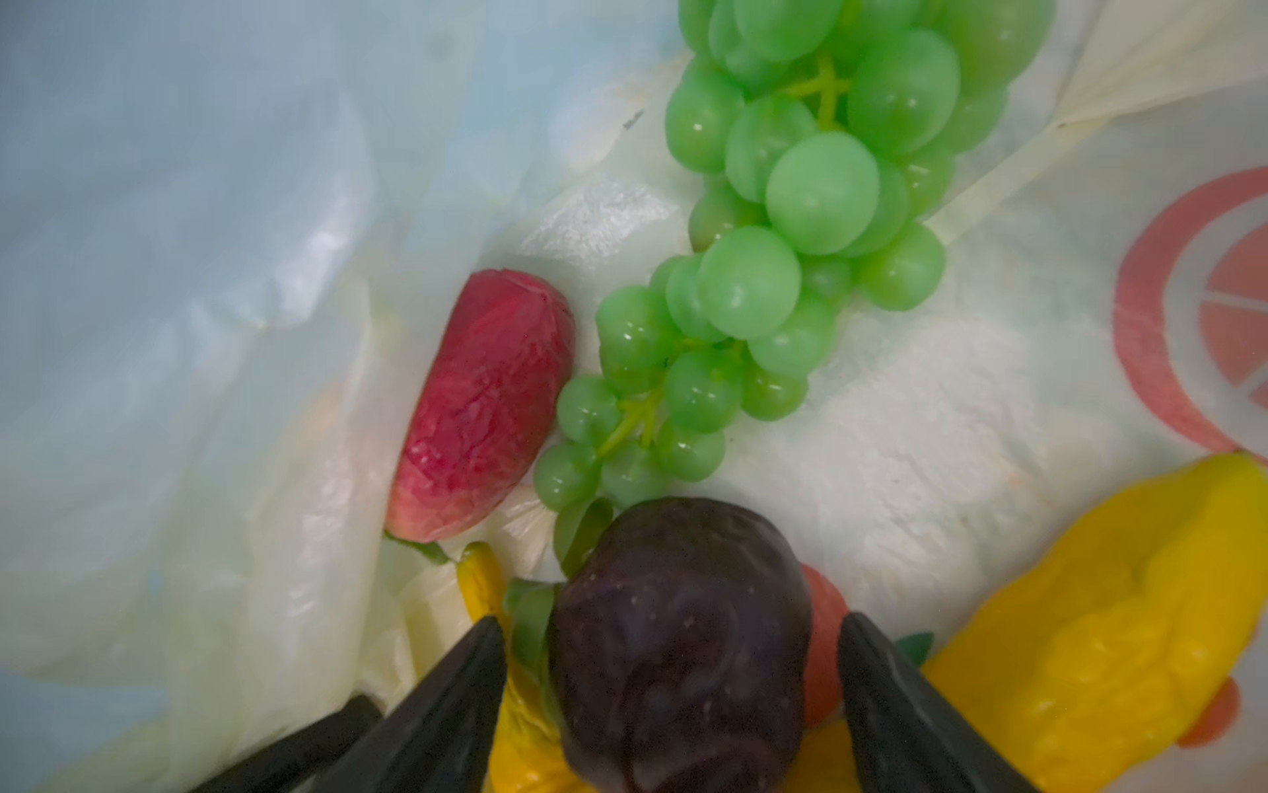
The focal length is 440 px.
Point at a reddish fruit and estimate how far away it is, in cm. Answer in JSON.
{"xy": [482, 419], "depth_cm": 10.5}
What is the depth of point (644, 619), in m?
0.080
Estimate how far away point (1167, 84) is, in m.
0.108
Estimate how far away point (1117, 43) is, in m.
0.111
